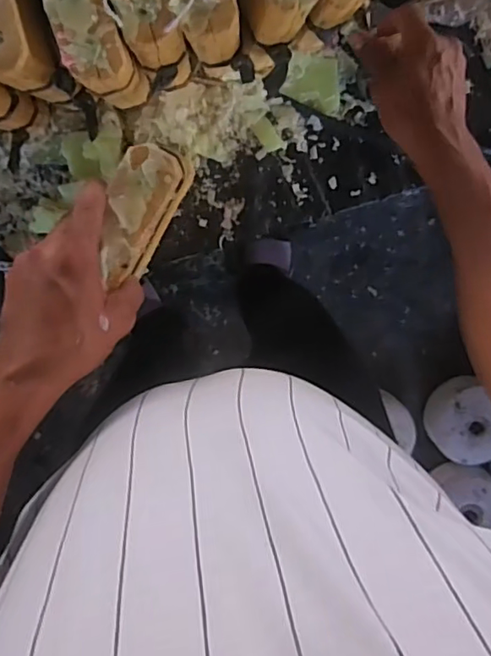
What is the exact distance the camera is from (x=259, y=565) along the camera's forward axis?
245 mm

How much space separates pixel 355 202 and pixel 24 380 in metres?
0.420

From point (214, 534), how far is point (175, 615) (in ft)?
0.135

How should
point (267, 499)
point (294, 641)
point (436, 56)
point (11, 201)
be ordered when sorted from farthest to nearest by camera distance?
point (11, 201) > point (436, 56) > point (267, 499) > point (294, 641)

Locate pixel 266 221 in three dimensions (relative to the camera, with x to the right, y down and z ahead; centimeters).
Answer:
(2.5, -12.6, 63.2)

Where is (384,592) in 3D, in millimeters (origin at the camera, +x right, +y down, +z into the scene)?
(52, 96, 223)

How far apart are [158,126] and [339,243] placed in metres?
0.918

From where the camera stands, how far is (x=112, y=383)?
1400 millimetres

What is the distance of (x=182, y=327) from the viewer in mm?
1471

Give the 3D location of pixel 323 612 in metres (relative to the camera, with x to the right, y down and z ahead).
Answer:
(0.028, 0.101, 0.220)

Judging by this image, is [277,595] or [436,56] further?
[436,56]

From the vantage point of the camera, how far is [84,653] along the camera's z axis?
0.220 metres

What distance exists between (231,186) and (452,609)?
0.495 metres

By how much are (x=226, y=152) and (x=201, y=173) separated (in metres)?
0.038

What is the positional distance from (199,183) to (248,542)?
0.449 meters

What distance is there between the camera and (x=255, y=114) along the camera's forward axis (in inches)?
23.69

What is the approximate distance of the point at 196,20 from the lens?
1.264 ft

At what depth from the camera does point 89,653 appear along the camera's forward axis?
0.219 m

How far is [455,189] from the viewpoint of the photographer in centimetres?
45.0

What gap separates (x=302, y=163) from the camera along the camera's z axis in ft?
2.040

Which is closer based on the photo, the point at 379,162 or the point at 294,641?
the point at 294,641

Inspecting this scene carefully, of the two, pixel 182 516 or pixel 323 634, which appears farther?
pixel 182 516

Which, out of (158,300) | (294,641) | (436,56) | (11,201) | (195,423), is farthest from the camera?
(158,300)
